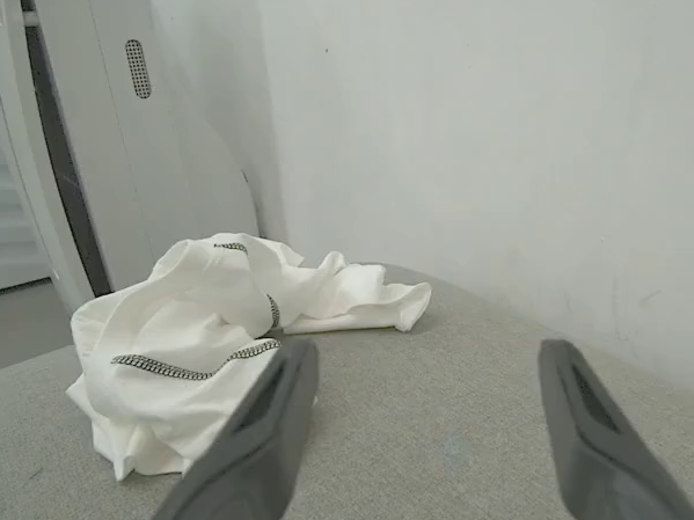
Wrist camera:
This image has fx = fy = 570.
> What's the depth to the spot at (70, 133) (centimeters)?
Approximately 96 cm
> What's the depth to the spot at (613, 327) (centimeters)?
Approximately 58 cm
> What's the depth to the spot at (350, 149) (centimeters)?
Approximately 93 cm
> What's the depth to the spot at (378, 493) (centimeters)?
Approximately 28 cm
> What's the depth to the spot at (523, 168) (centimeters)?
Approximately 64 cm
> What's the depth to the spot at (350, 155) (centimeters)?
Approximately 93 cm
